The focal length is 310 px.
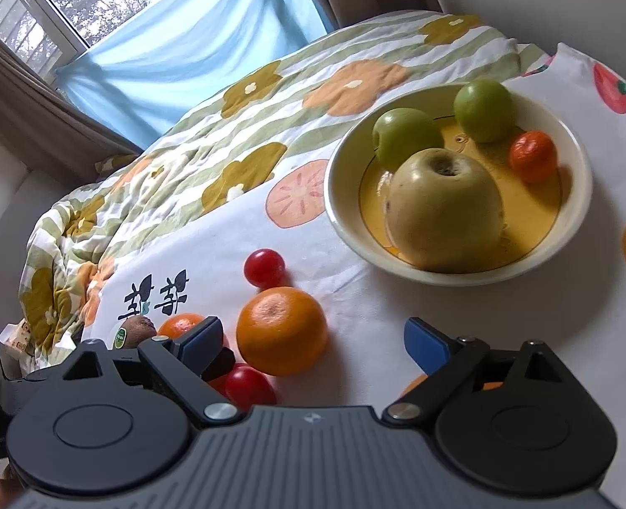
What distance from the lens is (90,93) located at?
116.6 cm

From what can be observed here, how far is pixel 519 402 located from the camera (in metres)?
0.053

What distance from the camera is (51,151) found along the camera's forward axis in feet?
3.947

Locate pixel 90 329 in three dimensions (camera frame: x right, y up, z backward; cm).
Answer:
(-31.4, -10.8, -34.8)

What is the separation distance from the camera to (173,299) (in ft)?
0.996

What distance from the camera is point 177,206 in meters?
0.822

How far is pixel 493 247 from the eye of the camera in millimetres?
154

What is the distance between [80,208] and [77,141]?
0.477 m

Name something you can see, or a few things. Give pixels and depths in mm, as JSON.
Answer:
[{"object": "bowl", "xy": [341, 207], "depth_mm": 224}]

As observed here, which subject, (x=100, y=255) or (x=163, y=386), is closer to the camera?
(x=163, y=386)

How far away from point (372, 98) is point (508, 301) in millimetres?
643

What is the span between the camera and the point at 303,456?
4.6 cm

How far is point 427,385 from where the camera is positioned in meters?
0.068

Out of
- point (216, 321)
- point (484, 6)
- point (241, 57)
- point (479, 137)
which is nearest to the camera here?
point (216, 321)

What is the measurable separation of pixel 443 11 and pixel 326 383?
5.005 feet

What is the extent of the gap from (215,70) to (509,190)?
153.1cm

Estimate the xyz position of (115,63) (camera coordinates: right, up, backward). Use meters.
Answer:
(-0.993, 0.952, -1.108)

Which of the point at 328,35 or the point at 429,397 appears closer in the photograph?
the point at 429,397
